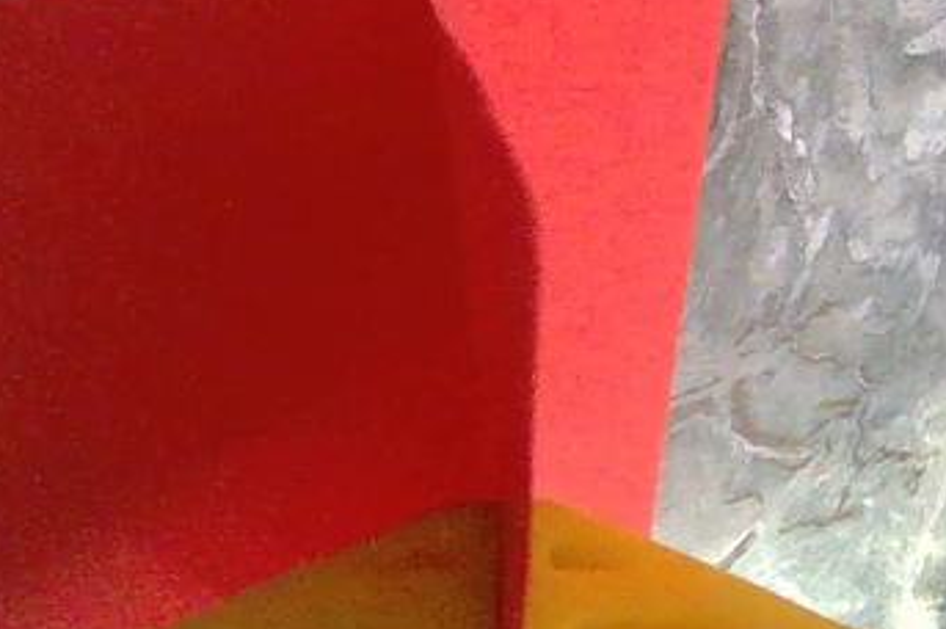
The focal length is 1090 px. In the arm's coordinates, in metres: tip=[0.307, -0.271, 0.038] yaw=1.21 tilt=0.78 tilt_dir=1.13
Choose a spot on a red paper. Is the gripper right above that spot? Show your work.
Red paper: pixel (180, 277)
Spot straight below the gripper: (341, 436)
Error right in the image ≈ -0.013 m
Error up in the image ≈ 0.025 m
Image right, in the arm's axes = (cos(yaw), sin(yaw)) = (cos(1.21), sin(1.21)) = (0.353, 0.936)
Image up, in the arm's axes = (-sin(yaw), cos(yaw)) = (-0.936, 0.353)
Move = error right * image right + error up * image up = -0.013 * (0.353, 0.936) + 0.025 * (-0.936, 0.353) = (-0.028, -0.003) m
Goal = tip + move = (0.307, -0.271) + (-0.028, -0.003) = (0.279, -0.274) m
Length of the move = sqrt((-0.028)^2 + (-0.003)^2) = 0.028 m
Lined up (within 0.02 m)? 0.028 >= 0.02, so no
